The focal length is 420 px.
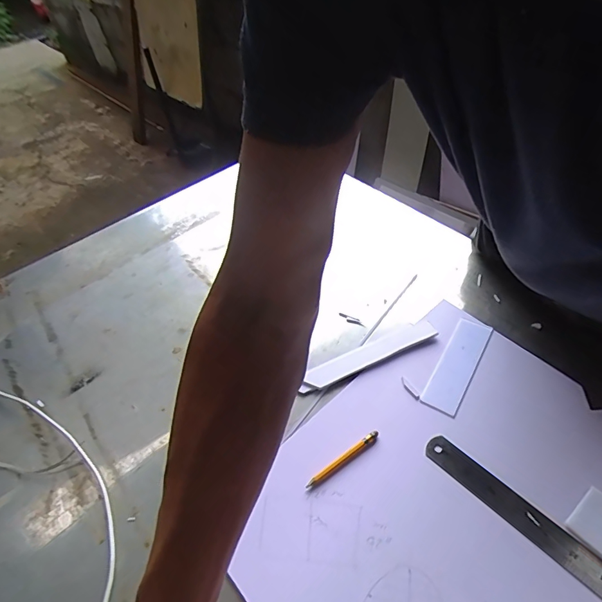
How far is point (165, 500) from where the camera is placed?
267 millimetres

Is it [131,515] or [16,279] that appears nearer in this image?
[131,515]

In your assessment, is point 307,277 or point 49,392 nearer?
point 307,277

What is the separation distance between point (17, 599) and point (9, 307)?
15.71 inches

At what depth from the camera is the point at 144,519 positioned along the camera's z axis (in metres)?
0.420

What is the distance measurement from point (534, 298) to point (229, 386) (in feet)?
1.490

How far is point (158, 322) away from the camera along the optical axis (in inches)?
23.43

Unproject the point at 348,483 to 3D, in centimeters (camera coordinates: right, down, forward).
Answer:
(4.8, 18.3, 42.1)

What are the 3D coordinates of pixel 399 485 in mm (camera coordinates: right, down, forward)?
(97, 183, 418)

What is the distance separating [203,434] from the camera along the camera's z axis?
26.2 centimetres

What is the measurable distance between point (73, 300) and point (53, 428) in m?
0.206

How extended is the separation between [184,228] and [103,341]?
9.93 inches

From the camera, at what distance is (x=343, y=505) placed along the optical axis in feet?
1.341

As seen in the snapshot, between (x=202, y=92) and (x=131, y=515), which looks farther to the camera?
(x=202, y=92)

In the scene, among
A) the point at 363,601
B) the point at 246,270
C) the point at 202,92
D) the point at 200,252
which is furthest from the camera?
the point at 202,92

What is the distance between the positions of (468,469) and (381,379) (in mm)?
129

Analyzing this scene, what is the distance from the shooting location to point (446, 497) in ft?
1.330

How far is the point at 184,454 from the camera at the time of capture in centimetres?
26.4

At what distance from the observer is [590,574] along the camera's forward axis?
13.91 inches

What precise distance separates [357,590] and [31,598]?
298mm

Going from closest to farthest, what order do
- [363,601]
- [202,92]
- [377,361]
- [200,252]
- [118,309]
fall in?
[363,601] → [377,361] → [118,309] → [200,252] → [202,92]

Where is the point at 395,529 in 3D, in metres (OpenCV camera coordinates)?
(0.088, 0.212, 0.392)

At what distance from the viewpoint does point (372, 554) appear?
380 millimetres
